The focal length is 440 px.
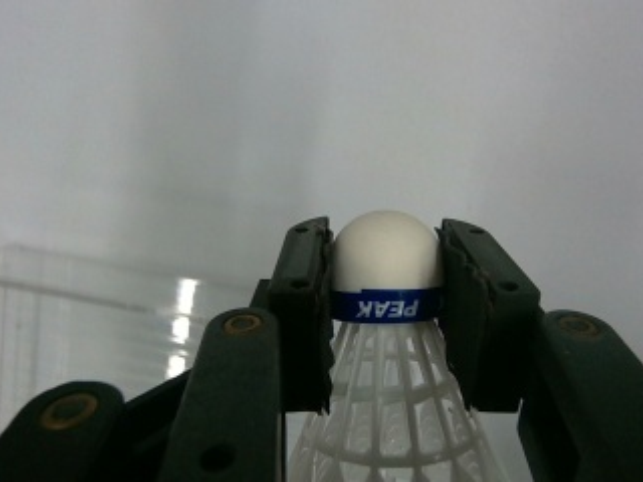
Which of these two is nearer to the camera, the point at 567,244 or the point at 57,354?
the point at 567,244

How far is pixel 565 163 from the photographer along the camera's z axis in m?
0.247

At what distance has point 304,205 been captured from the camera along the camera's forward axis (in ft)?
0.861

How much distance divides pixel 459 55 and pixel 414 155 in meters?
0.061

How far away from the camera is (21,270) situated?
28.0 centimetres

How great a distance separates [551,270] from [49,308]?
312mm

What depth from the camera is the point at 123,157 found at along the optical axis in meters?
0.266

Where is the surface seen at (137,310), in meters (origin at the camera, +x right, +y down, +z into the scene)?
(-0.114, 0.043, 0.278)

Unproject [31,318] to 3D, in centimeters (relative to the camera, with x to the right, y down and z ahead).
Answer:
(-18.3, 4.9, 28.3)

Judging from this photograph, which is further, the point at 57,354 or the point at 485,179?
the point at 57,354

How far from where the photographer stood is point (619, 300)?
256 millimetres

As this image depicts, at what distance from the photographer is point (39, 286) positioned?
0.280m

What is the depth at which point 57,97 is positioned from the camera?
0.868 feet

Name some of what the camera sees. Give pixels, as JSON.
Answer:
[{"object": "white shuttlecock", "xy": [384, 264]}]

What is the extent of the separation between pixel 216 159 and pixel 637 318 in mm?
274

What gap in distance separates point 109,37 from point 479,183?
232mm

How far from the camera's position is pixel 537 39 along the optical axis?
0.786 feet
